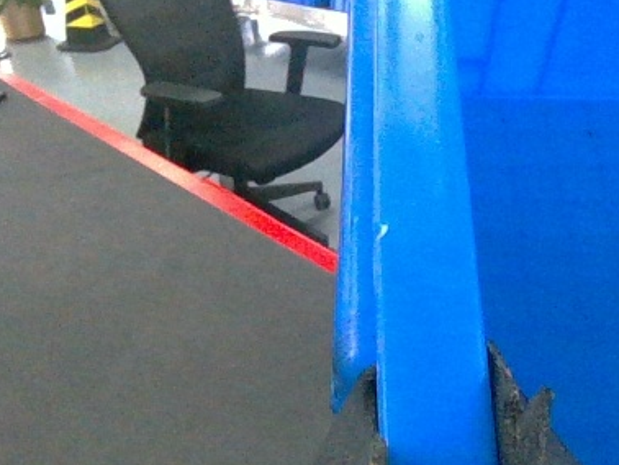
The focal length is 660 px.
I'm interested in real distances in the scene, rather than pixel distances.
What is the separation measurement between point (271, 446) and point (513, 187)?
27.2 centimetres

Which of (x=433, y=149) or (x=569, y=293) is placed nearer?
(x=433, y=149)

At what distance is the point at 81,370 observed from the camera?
557 mm

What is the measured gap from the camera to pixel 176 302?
2.078 feet

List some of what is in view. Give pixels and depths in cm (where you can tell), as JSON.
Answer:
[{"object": "black office chair", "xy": [205, 51]}, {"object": "dark mat", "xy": [51, 329], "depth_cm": 60.9}]

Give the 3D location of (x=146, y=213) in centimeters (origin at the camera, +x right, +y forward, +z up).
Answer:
(-18.5, 78.9, 2.2)

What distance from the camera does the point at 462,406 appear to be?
8.4cm

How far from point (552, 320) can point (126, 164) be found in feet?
2.429

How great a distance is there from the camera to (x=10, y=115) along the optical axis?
1.064m

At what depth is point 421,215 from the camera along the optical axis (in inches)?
4.06

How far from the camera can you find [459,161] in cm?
11.1

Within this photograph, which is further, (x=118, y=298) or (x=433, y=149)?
(x=118, y=298)

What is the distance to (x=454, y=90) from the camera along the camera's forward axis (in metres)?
0.123

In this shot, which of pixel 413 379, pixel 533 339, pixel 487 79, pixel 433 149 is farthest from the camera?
pixel 487 79

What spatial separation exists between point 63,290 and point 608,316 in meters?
0.542

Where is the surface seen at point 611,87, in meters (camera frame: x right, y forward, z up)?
(0.149, 0.315, 0.072)

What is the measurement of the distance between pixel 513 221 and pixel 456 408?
21.5 cm

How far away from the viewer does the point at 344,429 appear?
8.1 centimetres
